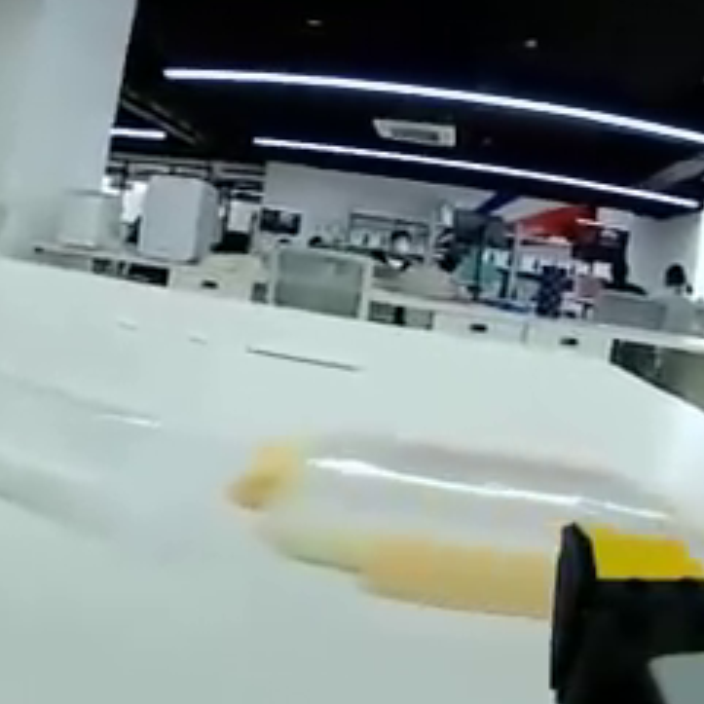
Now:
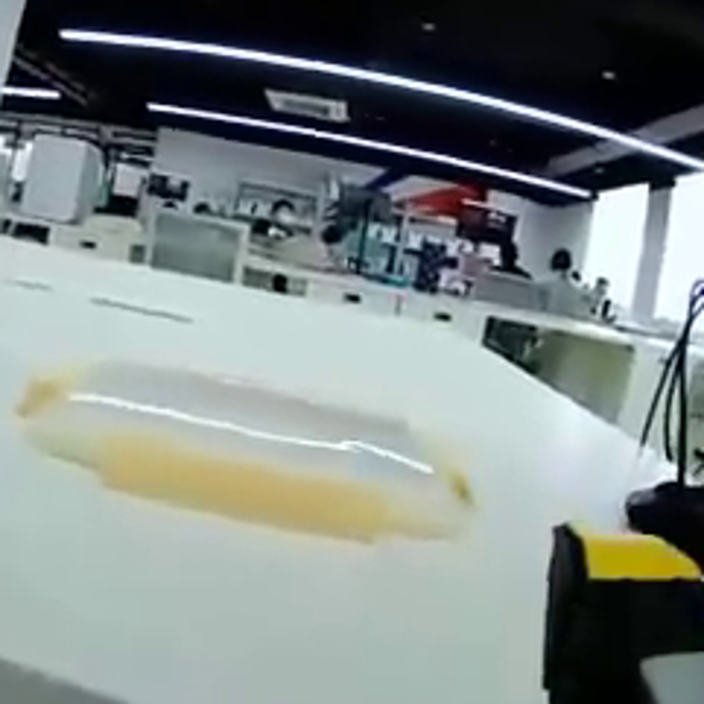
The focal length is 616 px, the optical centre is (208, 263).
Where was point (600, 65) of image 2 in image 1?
[701, 70]
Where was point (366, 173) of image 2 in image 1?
[476, 197]
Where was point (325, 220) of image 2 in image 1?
[439, 247]
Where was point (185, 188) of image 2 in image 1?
[297, 222]
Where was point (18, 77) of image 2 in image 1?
[125, 118]
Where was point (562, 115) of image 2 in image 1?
[670, 125]
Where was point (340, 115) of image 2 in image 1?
[449, 140]
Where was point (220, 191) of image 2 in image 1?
[332, 223]
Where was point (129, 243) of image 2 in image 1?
[251, 282]
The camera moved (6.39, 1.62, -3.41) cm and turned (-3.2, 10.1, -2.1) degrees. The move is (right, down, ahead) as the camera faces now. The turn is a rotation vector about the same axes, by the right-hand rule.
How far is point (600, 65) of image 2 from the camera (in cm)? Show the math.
In image 1: (701, 70)
Lens distortion: too large to triangulate
Depth: about 344.8 cm
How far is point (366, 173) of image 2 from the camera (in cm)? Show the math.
In image 1: (476, 197)
Lens distortion: too large to triangulate
Depth: about 467.9 cm
